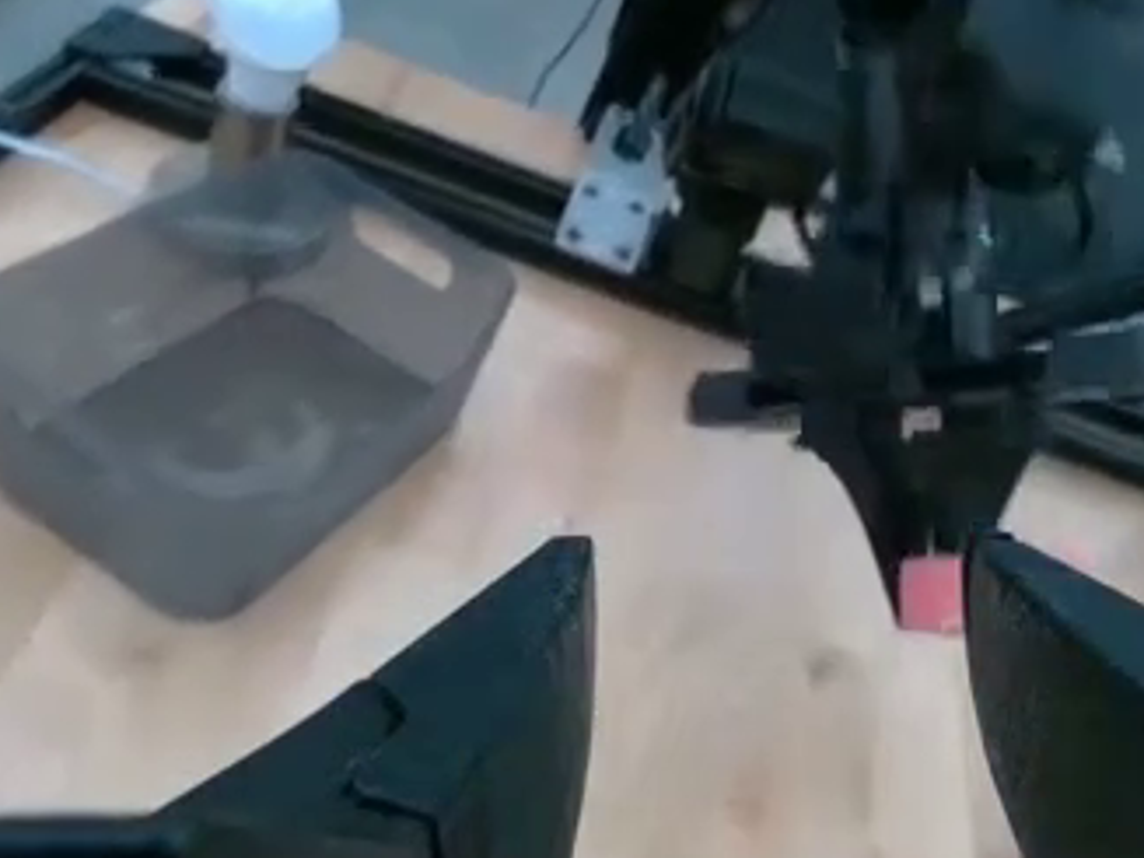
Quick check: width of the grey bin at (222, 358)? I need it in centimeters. 20.9cm
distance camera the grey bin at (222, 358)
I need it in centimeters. 52.7cm
